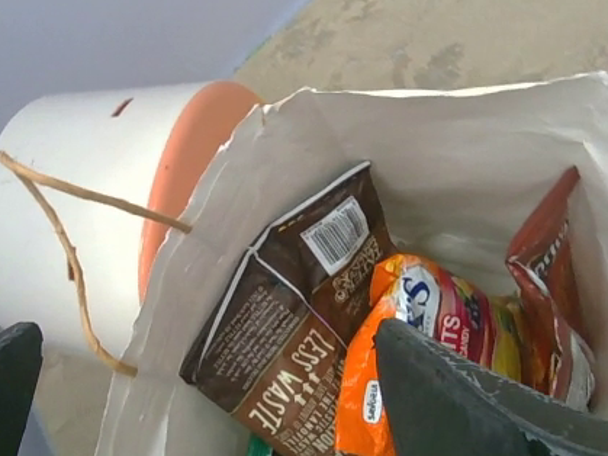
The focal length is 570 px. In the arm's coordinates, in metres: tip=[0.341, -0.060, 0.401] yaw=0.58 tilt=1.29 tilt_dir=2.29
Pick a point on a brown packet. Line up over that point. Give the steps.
Brown packet: at (296, 320)
Spot straight below the gripper: (365, 414)
Gap right in the image ≈ -0.032 m
Gap up in the image ≈ 0.053 m
Image right, in the arm's axes = (cos(yaw), sin(yaw)) = (cos(0.58), sin(0.58)) = (0.836, 0.548)
Image up, in the arm's axes = (-sin(yaw), cos(yaw)) = (-0.548, 0.836)
Move = gap right × image right + gap up × image up = -0.032 × (0.836, 0.548) + 0.053 × (-0.548, 0.836) = (-0.056, 0.027) m
New position = tip + move = (0.341, -0.060) + (-0.056, 0.027) = (0.285, -0.033) m
Distance to move = √((-0.056)² + 0.027²) = 0.062 m
Already lined up (within 0.02 m)? 0.062 ≥ 0.02, so no
